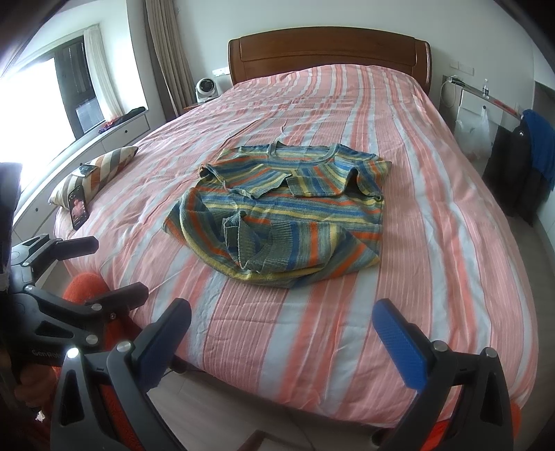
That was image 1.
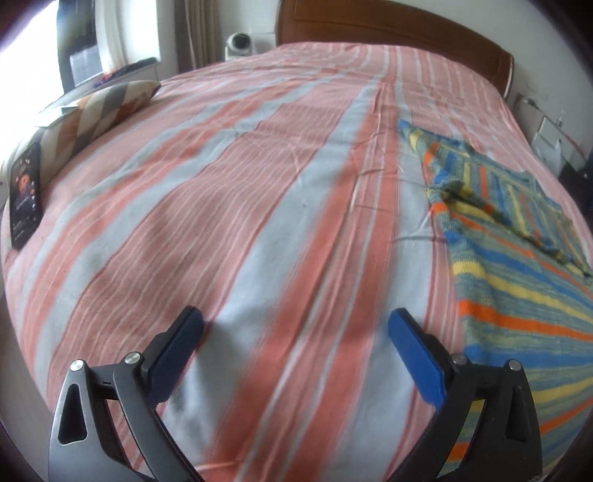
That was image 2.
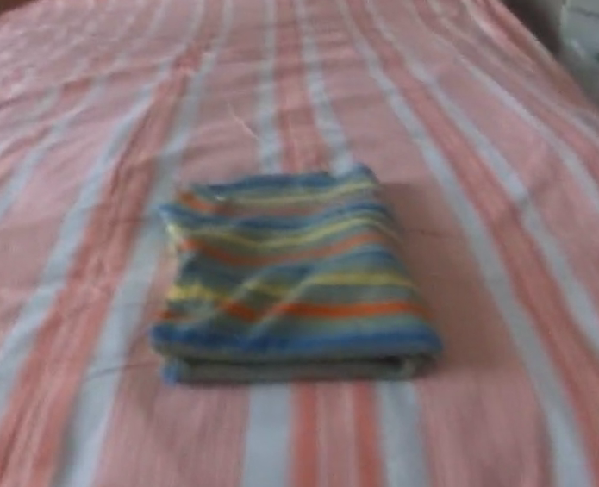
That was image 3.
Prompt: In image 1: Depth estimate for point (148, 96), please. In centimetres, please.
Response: approx. 164.7 centimetres

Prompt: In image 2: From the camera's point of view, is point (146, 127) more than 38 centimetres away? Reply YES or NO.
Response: NO

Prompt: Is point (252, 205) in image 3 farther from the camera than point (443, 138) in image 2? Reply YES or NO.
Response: YES

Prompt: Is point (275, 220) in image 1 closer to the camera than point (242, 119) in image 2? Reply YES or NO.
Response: NO

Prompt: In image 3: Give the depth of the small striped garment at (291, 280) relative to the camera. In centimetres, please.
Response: approx. 37.4 centimetres

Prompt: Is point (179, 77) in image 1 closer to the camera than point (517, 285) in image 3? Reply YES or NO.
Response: NO

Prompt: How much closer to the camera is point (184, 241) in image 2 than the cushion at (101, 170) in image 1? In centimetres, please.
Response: 42.3 centimetres

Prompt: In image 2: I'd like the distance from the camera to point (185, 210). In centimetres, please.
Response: approx. 14.1 centimetres

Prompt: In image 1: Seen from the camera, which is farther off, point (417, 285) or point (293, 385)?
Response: point (417, 285)

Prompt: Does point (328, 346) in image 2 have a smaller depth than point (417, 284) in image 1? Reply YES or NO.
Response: YES

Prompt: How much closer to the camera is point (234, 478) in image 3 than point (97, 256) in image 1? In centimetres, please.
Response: 9.1 centimetres

